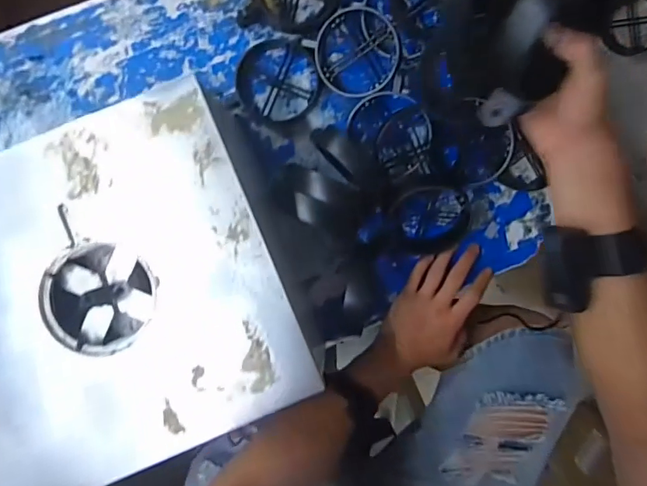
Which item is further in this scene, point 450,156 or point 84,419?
point 450,156

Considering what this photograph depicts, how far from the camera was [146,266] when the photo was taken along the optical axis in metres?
0.42

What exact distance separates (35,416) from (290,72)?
428 mm

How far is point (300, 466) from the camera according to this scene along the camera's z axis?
433 millimetres

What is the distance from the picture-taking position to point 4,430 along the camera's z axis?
1.402ft

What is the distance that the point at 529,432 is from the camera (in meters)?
0.50

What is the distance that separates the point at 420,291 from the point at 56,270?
368 mm

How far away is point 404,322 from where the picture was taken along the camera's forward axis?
54.0 cm

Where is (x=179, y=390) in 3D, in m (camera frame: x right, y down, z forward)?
(-0.122, 0.124, 0.419)

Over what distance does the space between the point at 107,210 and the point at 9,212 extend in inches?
3.19

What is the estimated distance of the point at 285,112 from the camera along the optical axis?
558 millimetres

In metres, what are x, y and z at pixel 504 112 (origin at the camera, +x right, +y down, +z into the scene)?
(0.141, -0.102, 0.344)

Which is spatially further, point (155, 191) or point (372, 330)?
point (372, 330)

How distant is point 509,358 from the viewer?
0.53 meters

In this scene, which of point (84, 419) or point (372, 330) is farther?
point (372, 330)

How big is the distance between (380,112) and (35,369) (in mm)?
436

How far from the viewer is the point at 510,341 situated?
53.1 centimetres

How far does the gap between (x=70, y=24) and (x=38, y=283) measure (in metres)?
0.34

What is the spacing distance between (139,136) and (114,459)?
0.28m

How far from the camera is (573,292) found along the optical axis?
0.37 metres

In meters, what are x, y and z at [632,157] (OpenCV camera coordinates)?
(0.502, -0.139, 0.714)
